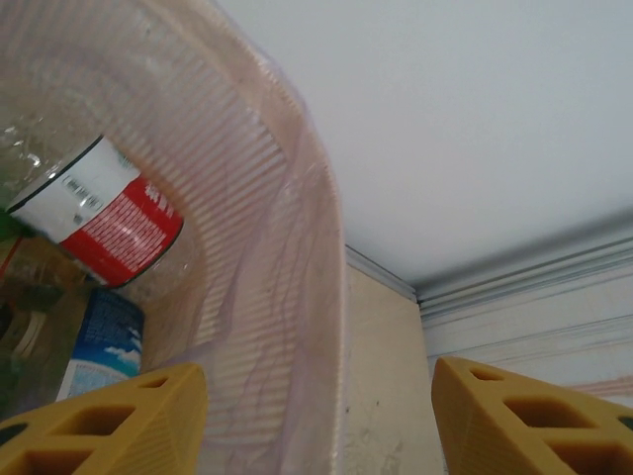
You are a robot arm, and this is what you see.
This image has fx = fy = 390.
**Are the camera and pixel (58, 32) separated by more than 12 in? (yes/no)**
No

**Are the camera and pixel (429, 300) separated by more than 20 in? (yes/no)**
Yes

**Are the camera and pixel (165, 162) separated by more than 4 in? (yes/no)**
Yes

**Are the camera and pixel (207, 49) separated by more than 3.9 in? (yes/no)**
Yes

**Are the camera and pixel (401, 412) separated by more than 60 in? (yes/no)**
No

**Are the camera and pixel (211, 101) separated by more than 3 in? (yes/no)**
Yes

